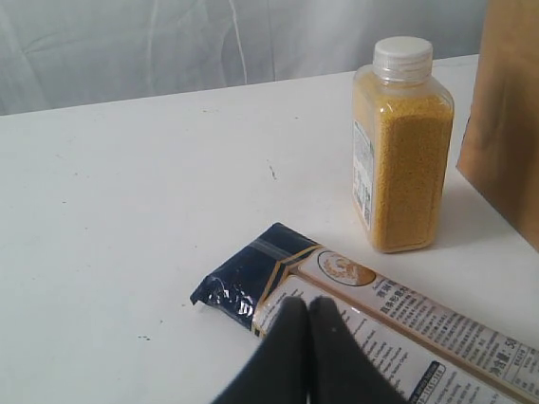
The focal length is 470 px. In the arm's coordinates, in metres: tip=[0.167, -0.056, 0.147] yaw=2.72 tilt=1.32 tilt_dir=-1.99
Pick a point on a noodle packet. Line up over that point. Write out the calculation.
Noodle packet: at (427, 351)
Where the gripper would land: below the image
Offset right in the image: about 0.067 m
Offset up in the image: about 0.093 m
Image right, in the arm's axes = (cos(yaw), sin(yaw)) = (cos(2.72), sin(2.72)) = (-0.912, 0.409)
Image up, in the arm's axes = (-sin(yaw), cos(yaw)) = (-0.409, -0.912)
Move = offset right * image right + offset up * image up = 0.067 * (-0.912, 0.409) + 0.093 * (-0.409, -0.912) = (-0.099, -0.057) m
New position = tip + move = (0.167, -0.056) + (-0.099, -0.057) = (0.068, -0.113) m
Distance to move = sqrt((-0.099)^2 + (-0.057)^2) = 0.114 m
Lined up before moving (within 0.02 m)? 0.114 >= 0.02, so no
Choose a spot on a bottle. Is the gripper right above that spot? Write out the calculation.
Bottle: at (401, 143)
Where the gripper would land: below the image
Offset right in the image: about 0.063 m
Offset up in the image: about 0.199 m
Image right, in the arm's axes = (cos(yaw), sin(yaw)) = (cos(2.72), sin(2.72)) = (-0.912, 0.409)
Image up, in the arm's axes = (-sin(yaw), cos(yaw)) = (-0.409, -0.912)
Move = offset right * image right + offset up * image up = 0.063 * (-0.912, 0.409) + 0.199 * (-0.409, -0.912) = (-0.139, -0.156) m
New position = tip + move = (0.167, -0.056) + (-0.139, -0.156) = (0.028, -0.212) m
Distance to move = sqrt((-0.139)^2 + (-0.156)^2) = 0.209 m
Lined up (within 0.02 m)? 0.209 >= 0.02, so no
